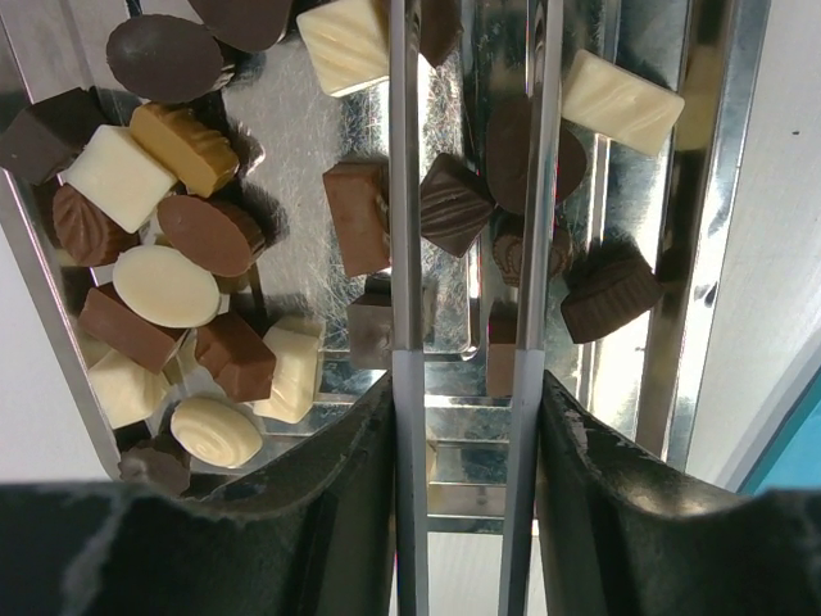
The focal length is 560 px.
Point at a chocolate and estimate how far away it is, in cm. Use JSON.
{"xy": [45, 137], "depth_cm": 17.1}
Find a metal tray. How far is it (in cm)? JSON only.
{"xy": [16, 50], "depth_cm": 18.3}
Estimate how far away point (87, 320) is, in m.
0.21
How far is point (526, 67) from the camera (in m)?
0.17
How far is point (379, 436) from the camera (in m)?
0.10
